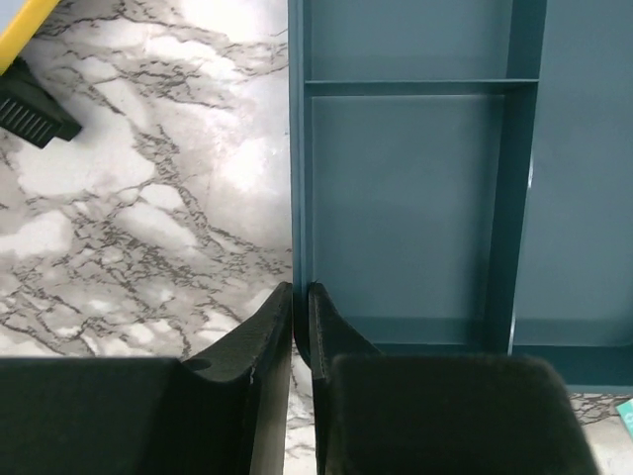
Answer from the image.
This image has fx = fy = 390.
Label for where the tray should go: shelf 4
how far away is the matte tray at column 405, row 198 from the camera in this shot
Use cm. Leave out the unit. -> 15.6
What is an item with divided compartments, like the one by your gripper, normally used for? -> It is normally used to keep small items sorted and organized.
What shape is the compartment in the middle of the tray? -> Roughly rectangular
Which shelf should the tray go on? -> Shelf 4
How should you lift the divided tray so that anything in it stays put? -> Grip it firmly by the rim and keep it level as you lift.
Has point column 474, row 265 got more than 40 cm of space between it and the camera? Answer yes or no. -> no
